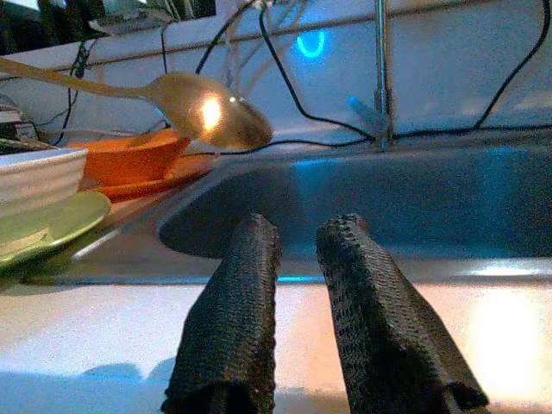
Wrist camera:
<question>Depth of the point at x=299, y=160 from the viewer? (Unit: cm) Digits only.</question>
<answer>53.1</answer>
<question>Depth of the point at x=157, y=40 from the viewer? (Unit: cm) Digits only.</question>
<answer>58.4</answer>
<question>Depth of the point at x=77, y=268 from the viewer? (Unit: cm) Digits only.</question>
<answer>22.9</answer>
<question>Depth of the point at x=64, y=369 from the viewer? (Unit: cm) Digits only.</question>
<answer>14.5</answer>
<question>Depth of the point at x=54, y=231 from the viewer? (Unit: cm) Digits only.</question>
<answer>26.5</answer>
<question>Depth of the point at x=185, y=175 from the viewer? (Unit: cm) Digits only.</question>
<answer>44.3</answer>
